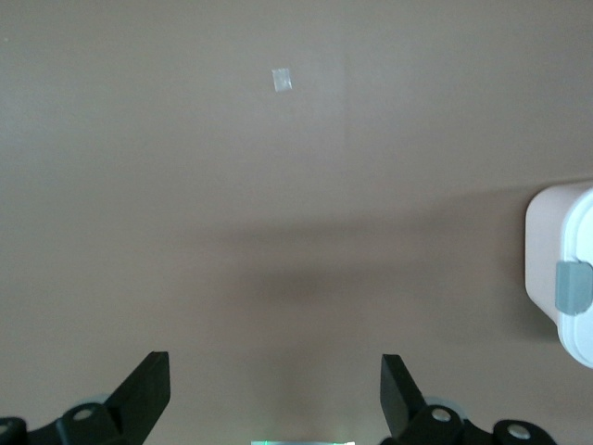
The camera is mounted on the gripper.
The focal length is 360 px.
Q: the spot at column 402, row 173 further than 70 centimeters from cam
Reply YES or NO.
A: NO
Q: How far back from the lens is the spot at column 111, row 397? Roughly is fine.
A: 12 centimeters
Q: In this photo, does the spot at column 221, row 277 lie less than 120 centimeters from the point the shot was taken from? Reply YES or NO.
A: YES
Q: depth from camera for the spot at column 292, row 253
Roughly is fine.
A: 59 centimeters
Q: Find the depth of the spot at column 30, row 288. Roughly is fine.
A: 63 centimeters
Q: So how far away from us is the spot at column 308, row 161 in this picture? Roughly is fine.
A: 55 centimeters
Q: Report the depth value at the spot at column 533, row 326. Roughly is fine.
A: 59 centimeters
